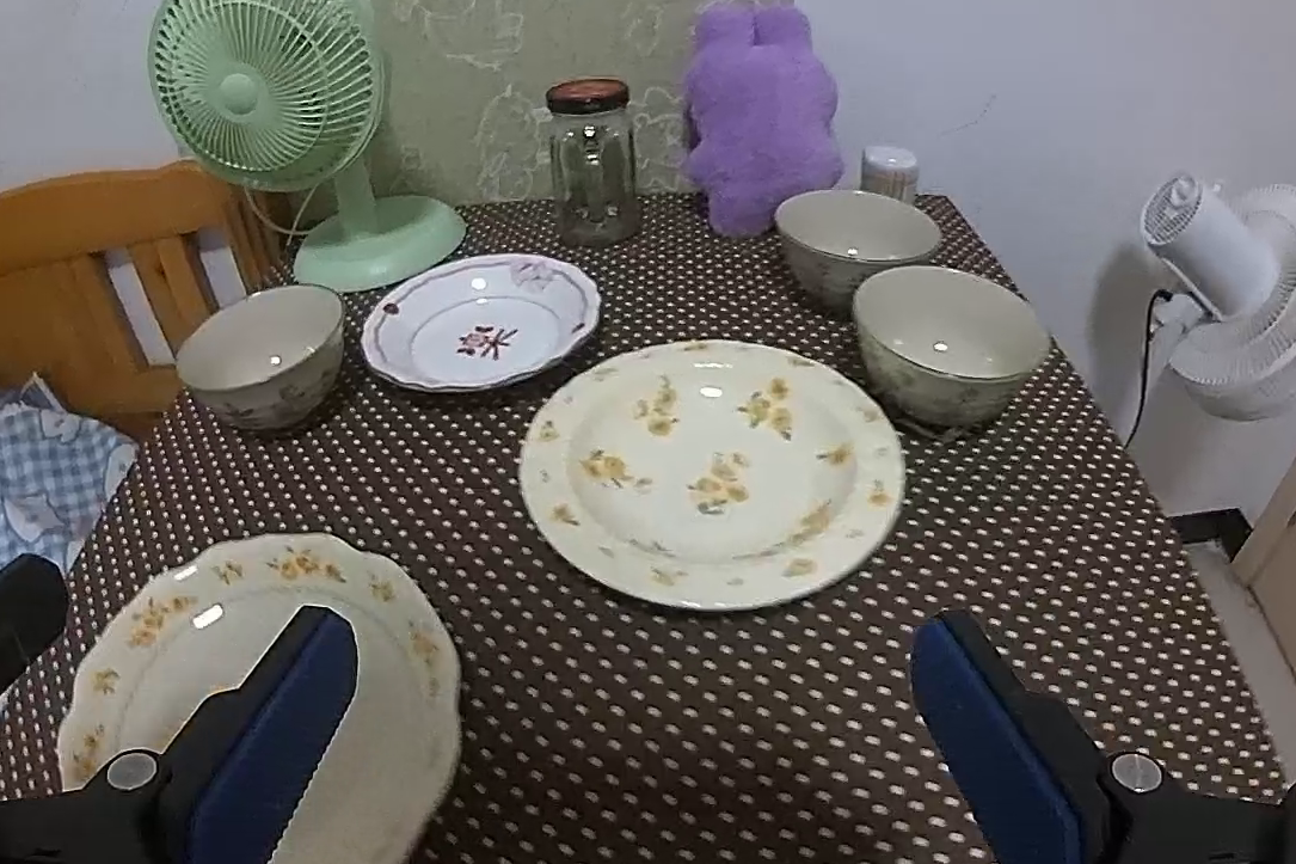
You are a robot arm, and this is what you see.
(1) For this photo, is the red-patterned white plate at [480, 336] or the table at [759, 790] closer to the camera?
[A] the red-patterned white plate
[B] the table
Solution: [B]
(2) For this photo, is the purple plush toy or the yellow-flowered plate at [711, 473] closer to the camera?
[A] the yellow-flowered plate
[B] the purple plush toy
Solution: [A]
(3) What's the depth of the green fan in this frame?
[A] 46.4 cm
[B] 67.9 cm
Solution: [A]
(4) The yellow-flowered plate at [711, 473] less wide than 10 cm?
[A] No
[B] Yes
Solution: [A]
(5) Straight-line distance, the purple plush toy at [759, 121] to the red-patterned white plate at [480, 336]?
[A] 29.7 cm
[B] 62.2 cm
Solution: [A]
